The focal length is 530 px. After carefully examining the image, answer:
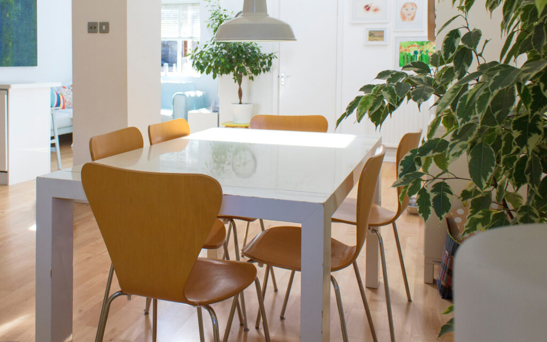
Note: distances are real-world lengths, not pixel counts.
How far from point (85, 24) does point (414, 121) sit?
401 centimetres

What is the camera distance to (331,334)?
7.34 ft

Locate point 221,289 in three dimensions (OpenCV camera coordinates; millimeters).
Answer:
(-157, 361, 1623)

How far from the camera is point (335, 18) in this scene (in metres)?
6.59

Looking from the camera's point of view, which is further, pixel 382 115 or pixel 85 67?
pixel 85 67

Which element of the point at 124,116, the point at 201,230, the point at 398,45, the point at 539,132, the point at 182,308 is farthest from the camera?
the point at 398,45

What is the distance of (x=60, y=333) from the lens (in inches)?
71.3

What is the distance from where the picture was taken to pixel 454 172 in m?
2.66

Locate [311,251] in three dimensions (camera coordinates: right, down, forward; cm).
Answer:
(10, 22, 145)

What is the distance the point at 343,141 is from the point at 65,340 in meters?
1.60

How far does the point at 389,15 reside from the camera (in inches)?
253

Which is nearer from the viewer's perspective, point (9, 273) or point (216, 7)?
point (9, 273)

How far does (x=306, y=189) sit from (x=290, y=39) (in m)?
1.18

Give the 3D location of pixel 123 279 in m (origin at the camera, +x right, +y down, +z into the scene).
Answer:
(-0.43, 0.31, 1.54)

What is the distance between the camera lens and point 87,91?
4.34 meters

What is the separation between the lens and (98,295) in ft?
8.39

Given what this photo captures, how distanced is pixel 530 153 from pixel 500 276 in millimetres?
429

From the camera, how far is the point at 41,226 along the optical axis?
5.69ft

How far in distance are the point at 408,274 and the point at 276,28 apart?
1496 millimetres

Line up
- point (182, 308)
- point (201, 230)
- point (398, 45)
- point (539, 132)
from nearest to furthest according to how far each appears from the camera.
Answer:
point (539, 132) < point (201, 230) < point (182, 308) < point (398, 45)

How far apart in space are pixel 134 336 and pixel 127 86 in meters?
2.50

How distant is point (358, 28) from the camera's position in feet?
21.6

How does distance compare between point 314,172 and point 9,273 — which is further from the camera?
point 9,273
